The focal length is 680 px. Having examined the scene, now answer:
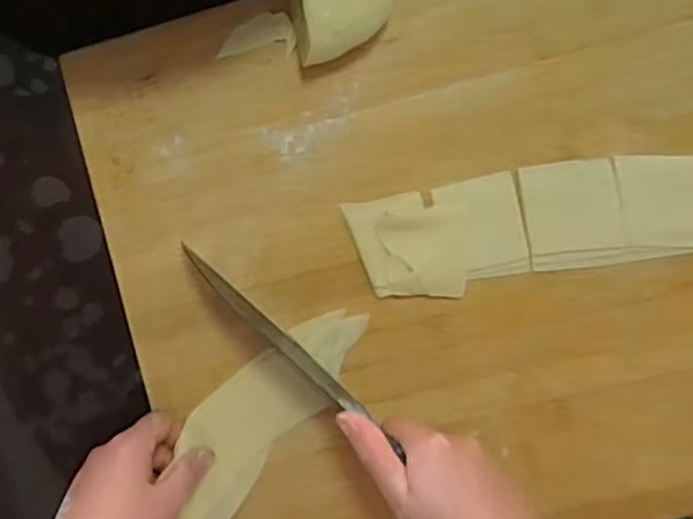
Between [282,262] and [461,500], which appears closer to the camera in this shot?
[461,500]

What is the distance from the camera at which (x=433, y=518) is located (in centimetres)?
40.1

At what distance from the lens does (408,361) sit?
488 mm

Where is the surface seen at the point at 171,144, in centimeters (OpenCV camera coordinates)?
(-12.1, -8.0, 45.2)

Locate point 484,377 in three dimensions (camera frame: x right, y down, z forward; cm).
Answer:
(8.6, 7.8, 49.8)

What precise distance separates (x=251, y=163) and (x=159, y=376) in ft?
0.533

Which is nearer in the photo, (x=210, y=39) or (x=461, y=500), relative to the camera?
(x=461, y=500)

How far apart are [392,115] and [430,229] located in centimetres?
8.0

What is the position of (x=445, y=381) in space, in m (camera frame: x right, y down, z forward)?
(0.061, 0.081, 0.494)

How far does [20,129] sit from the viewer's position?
0.461 meters

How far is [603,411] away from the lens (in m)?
0.514

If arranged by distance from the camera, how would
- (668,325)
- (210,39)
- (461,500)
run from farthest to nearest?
(668,325), (210,39), (461,500)

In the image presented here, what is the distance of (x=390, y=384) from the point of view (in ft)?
1.604

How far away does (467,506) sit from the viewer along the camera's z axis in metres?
0.399

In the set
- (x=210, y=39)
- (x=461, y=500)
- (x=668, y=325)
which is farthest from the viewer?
(x=668, y=325)

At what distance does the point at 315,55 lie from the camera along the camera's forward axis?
0.431 metres

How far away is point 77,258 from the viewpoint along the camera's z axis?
1.571 feet

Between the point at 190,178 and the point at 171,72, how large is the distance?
74mm

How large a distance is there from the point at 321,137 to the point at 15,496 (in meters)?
0.351

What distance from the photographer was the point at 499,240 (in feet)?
1.600

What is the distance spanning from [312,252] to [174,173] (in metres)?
0.109

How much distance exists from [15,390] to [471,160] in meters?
0.365
